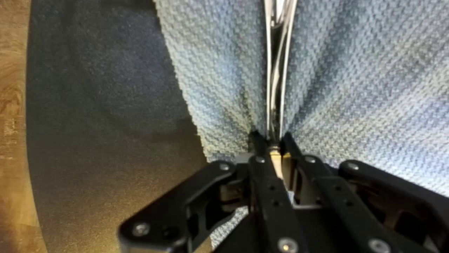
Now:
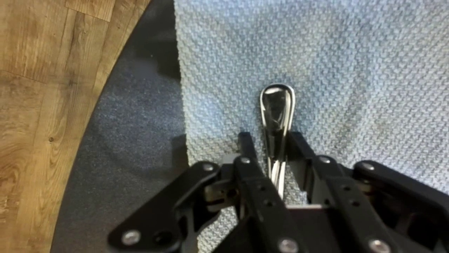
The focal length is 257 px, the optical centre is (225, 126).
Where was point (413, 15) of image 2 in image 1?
out of view
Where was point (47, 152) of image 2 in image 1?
hidden
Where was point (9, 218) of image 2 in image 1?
[19, 139]
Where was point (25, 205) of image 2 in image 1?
hidden
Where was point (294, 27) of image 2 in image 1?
out of view
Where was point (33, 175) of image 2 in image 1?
hidden
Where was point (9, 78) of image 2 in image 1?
out of view
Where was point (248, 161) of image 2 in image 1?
on the gripper
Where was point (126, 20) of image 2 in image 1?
out of view
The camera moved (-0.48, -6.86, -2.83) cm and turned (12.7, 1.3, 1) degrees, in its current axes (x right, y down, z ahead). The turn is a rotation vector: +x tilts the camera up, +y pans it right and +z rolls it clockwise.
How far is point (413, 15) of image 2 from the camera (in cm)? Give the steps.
In image 1: out of view, so can't triangulate
Depth by eye ~ 16.4 cm
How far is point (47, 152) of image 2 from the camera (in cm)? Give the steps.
In image 1: hidden, so can't triangulate
Depth by eye ~ 100.5 cm
